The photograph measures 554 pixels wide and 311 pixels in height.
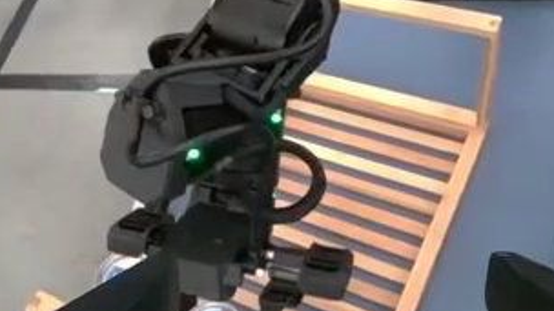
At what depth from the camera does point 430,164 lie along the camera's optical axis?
64.8cm

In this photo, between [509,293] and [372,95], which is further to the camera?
[372,95]

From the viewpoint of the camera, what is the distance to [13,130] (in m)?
1.955

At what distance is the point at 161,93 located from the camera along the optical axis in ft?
1.132

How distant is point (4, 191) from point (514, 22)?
5.130ft

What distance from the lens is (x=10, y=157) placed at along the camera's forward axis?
1883 millimetres

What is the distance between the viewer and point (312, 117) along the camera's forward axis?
0.726 m

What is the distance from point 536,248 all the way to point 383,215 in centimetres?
15.3

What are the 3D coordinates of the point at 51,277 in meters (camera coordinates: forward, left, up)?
(1.573, 0.605, -0.329)

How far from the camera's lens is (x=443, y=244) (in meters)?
0.587

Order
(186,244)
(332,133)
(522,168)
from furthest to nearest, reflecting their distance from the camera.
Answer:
1. (332,133)
2. (522,168)
3. (186,244)

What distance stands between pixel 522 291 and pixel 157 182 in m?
0.266

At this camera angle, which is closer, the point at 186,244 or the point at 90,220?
the point at 186,244

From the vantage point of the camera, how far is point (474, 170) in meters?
0.642

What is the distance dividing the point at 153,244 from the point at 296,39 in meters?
0.188

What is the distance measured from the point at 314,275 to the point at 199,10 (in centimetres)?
184.2

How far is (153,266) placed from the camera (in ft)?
0.316

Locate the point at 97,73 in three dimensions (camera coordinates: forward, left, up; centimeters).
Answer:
(203.0, 61.4, 27.9)

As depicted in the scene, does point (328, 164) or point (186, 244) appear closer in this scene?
point (186, 244)

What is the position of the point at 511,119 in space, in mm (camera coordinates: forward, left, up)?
(672, -266, 41)

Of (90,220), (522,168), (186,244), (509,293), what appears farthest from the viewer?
(90,220)

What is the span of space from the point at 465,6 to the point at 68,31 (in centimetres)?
175.9

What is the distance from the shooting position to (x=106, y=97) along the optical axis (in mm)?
1953
